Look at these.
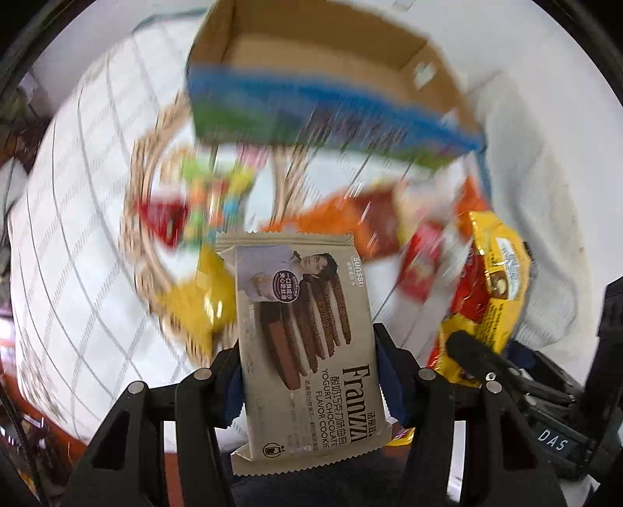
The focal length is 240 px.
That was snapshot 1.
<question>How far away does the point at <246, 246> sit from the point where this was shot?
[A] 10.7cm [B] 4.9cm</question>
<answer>A</answer>
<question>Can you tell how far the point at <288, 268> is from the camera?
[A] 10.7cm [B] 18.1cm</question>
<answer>A</answer>
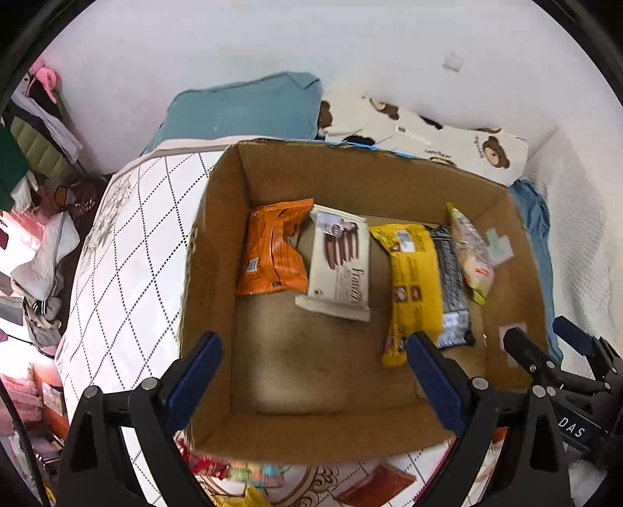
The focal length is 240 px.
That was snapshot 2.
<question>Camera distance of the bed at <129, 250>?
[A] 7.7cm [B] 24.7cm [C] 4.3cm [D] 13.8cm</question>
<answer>B</answer>
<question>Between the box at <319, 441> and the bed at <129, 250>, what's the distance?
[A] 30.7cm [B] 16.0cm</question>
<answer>A</answer>
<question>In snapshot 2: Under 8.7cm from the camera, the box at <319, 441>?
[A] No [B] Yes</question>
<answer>A</answer>
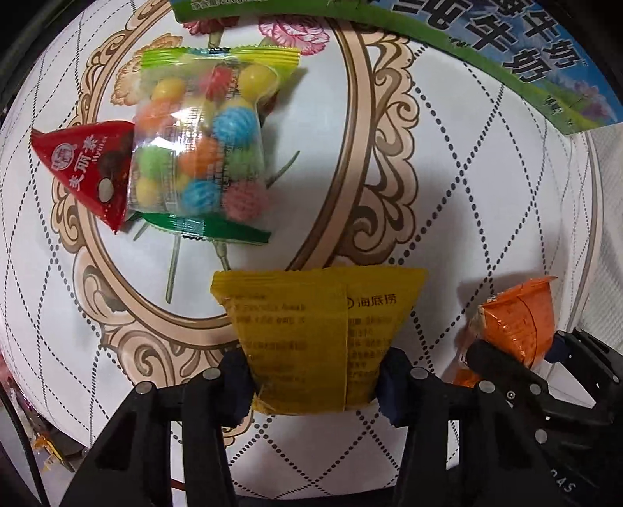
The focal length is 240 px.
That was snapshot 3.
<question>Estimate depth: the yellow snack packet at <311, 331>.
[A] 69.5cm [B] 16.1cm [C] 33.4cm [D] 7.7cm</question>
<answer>D</answer>
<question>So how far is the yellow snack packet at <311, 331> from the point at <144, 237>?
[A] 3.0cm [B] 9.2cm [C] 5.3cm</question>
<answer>B</answer>
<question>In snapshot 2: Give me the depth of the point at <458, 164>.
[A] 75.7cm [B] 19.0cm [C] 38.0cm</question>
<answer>A</answer>
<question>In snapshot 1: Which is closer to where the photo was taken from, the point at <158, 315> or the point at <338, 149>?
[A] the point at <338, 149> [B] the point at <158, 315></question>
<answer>B</answer>
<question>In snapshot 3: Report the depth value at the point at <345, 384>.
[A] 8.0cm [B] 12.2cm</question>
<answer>A</answer>
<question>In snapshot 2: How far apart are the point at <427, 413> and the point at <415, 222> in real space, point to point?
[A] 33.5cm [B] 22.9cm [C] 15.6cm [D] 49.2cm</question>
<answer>B</answer>
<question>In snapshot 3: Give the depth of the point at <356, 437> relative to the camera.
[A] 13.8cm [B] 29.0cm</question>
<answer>A</answer>
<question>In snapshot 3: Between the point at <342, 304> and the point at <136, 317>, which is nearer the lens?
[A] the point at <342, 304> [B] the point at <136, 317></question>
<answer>A</answer>
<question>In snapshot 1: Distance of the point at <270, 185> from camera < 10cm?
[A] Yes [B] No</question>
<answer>B</answer>
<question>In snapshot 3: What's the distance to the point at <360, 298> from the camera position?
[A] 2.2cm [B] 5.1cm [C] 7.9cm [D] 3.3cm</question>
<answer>C</answer>
